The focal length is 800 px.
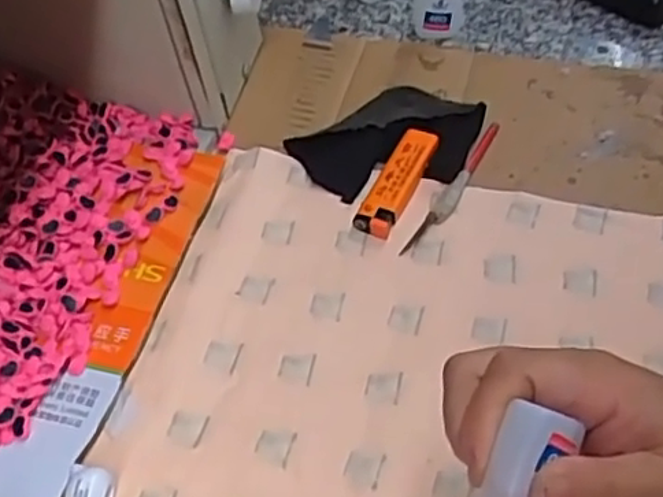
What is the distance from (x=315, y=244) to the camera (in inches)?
18.63

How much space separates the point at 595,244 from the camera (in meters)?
0.452

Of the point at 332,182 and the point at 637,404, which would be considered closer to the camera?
the point at 637,404

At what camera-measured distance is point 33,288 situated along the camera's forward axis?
44.4 centimetres

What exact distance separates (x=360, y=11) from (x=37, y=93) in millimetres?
246

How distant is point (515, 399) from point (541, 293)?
7.33 inches

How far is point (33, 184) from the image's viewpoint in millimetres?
483

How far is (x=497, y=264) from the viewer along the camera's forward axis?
1.476ft

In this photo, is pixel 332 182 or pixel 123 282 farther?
pixel 332 182

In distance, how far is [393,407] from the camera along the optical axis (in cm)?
40.4

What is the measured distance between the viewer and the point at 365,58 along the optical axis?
0.570m

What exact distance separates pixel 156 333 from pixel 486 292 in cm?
18.3

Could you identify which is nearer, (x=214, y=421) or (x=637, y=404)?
(x=637, y=404)

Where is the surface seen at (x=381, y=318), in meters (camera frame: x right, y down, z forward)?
(0.027, 0.038, 0.436)

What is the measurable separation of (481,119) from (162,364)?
0.249 meters

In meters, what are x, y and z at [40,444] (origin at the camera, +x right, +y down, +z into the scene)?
(-0.143, 0.096, 0.395)

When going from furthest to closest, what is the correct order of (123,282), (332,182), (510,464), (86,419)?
(332,182) > (123,282) > (86,419) > (510,464)

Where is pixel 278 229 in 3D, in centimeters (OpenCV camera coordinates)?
(-3.2, -1.1, 48.5)

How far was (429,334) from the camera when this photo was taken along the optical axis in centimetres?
43.0

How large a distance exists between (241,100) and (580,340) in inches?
10.95

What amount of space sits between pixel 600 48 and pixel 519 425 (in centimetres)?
38.6

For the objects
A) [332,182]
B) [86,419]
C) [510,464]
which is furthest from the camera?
[332,182]

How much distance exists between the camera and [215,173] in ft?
1.614
